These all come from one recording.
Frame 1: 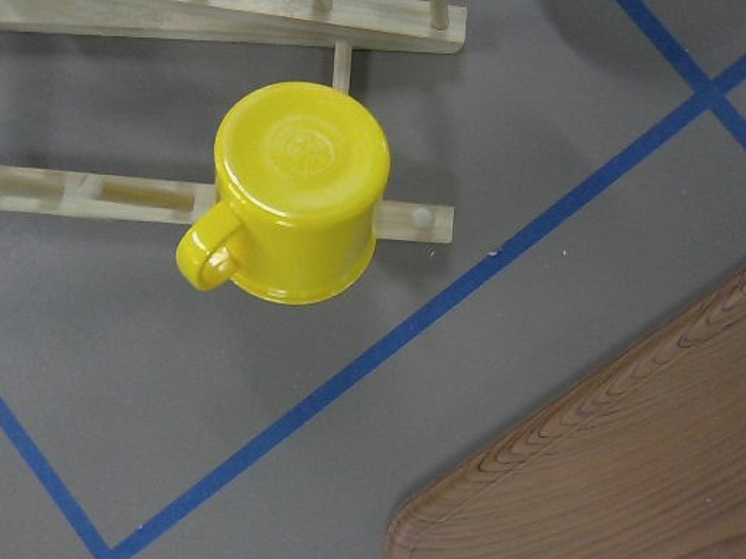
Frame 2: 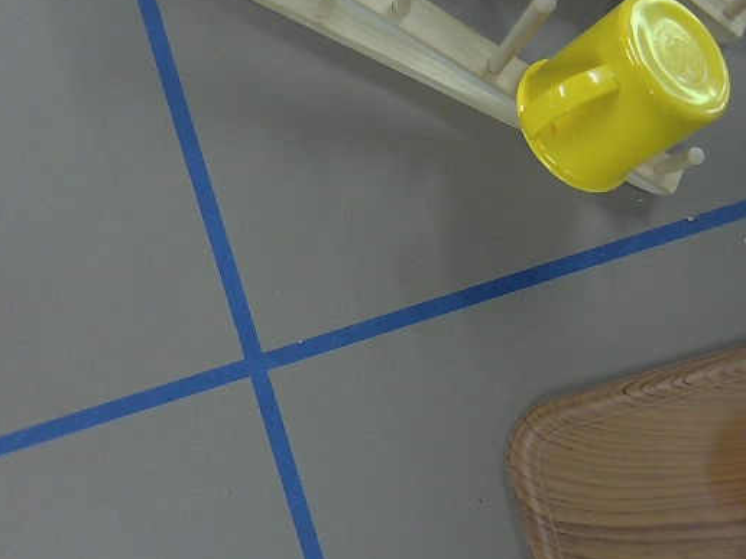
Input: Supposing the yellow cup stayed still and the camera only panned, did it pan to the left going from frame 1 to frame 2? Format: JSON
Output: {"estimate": "yes"}
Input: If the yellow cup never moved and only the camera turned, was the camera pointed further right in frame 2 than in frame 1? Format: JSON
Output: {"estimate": "no"}
